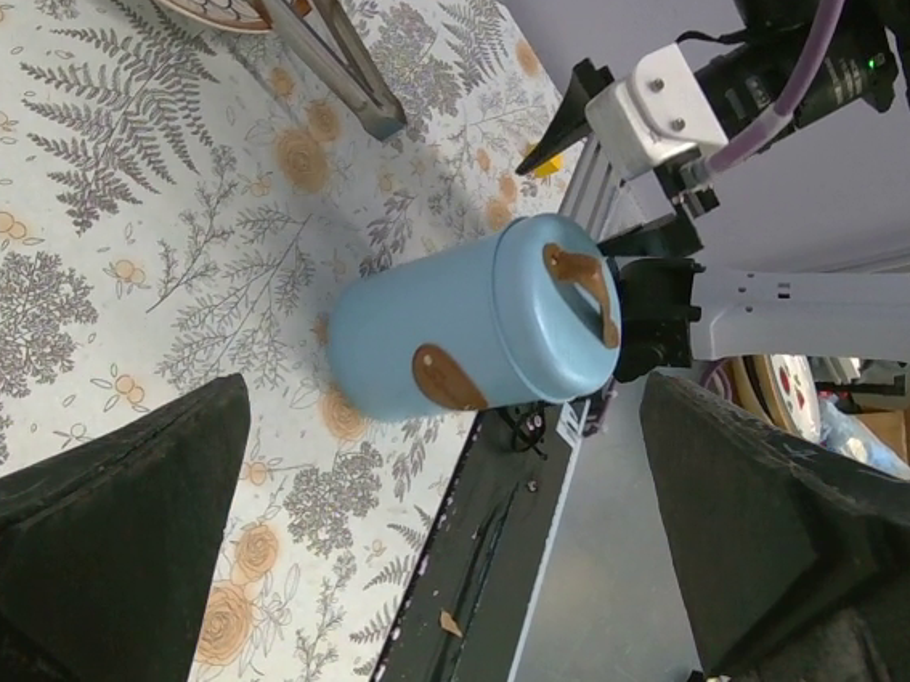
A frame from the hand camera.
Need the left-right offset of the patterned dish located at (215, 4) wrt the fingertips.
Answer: left by 14.8cm
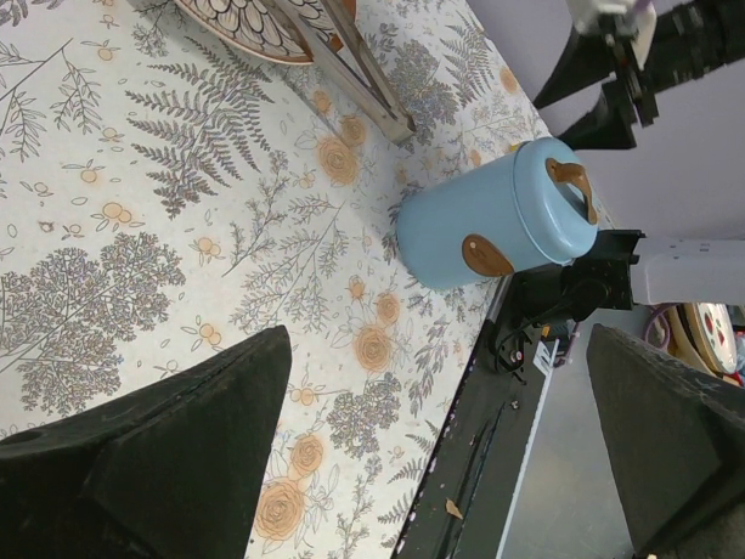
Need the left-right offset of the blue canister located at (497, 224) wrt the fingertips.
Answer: right by 4.2cm
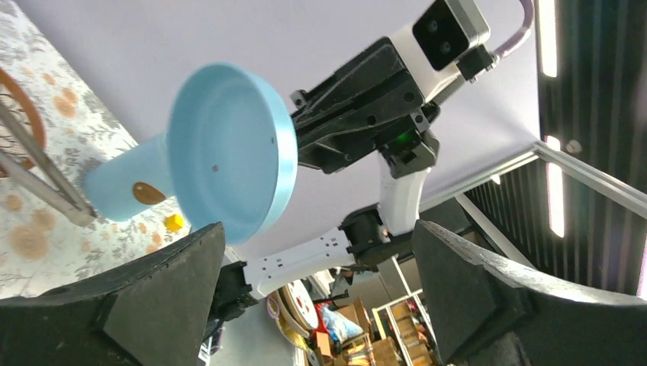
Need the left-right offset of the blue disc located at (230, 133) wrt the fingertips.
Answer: left by 6.4cm
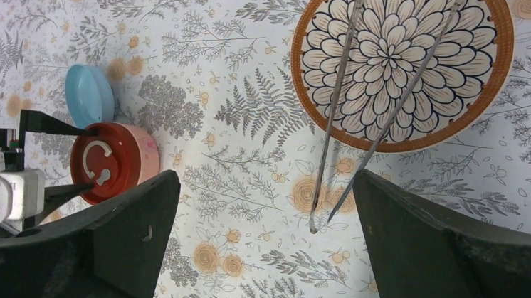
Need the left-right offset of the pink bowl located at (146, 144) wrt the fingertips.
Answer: left by 16.9cm
